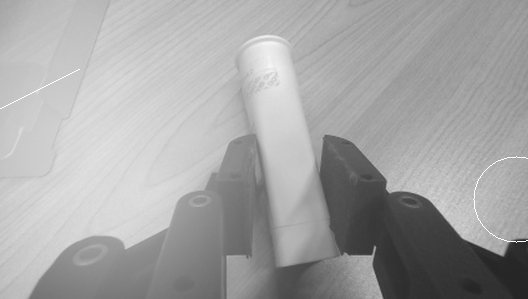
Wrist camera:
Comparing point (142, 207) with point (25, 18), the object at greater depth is point (25, 18).
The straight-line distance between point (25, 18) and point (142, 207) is 14.4 cm.
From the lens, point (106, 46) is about 14.8 cm away.
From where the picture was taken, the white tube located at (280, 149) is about 9.0 cm away.
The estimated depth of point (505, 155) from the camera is 11.8 cm.
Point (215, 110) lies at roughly 12.9 cm from the camera.
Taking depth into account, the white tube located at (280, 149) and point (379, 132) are 5.8 cm apart.
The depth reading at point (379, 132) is 12.4 cm.
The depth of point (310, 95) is 13.2 cm.
